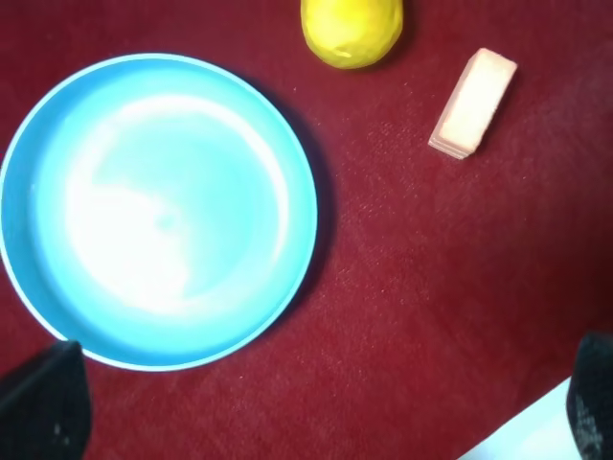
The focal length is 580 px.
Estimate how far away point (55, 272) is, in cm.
40.9
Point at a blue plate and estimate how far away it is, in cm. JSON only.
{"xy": [158, 205], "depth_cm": 41.4}
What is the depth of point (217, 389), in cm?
41.7
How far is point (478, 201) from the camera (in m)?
0.415
